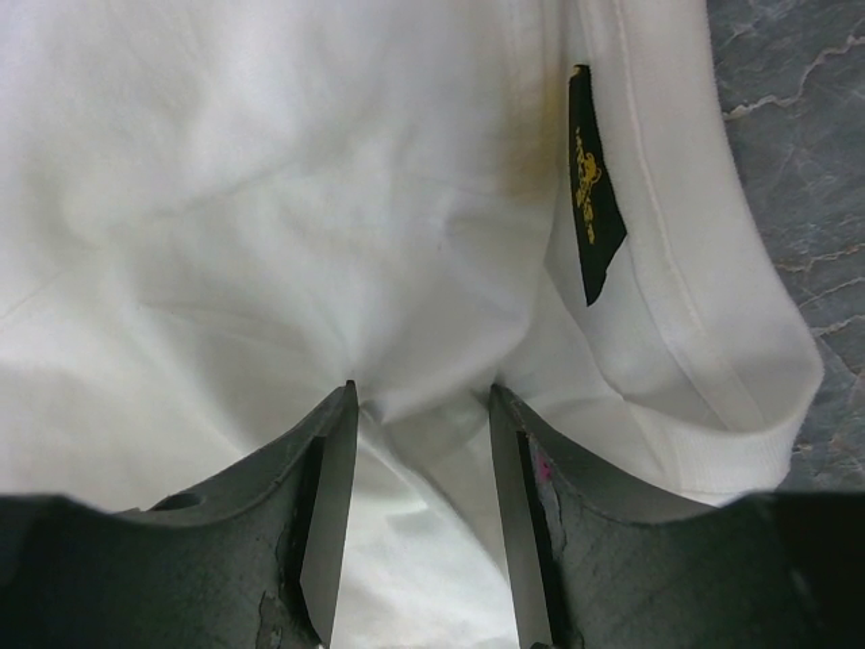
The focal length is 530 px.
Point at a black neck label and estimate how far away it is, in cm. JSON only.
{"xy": [589, 203], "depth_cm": 11.2}
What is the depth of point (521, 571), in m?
0.104
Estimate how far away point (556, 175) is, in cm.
12.2
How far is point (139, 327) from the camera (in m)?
0.144
